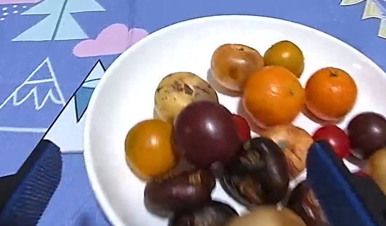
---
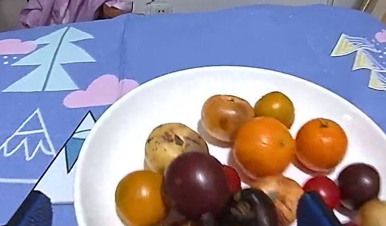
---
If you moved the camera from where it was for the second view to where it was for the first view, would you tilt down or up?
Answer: down
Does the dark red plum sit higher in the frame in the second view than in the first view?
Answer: no
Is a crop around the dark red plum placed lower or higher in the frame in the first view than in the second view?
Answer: higher
